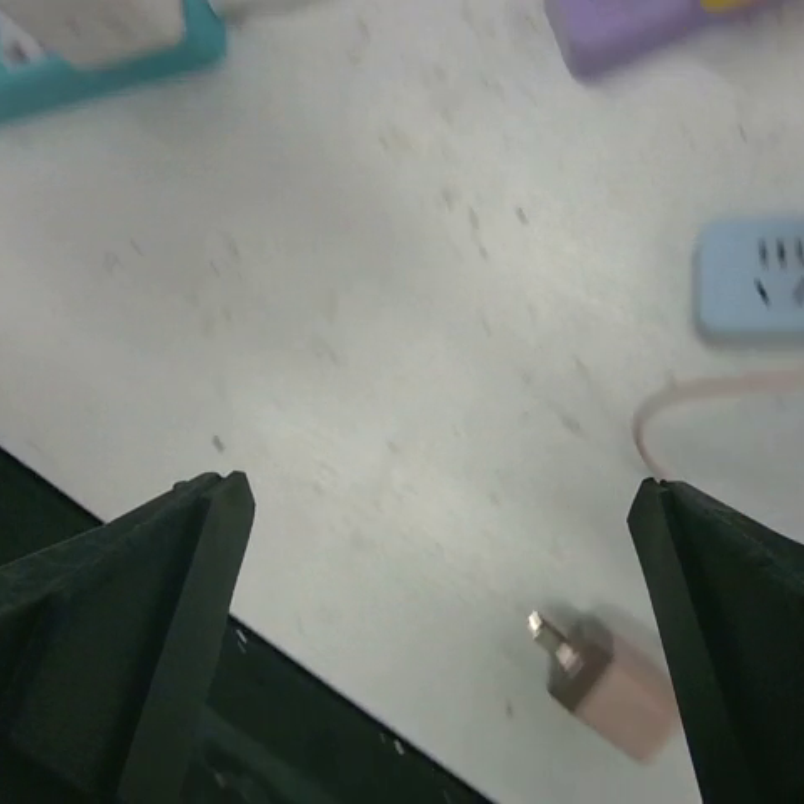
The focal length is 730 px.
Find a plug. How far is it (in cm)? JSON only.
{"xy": [608, 685], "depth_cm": 26.2}
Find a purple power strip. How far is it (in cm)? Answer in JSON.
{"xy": [603, 42], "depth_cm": 28.1}
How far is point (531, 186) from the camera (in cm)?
31.5
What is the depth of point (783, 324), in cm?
26.8
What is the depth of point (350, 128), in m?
0.33
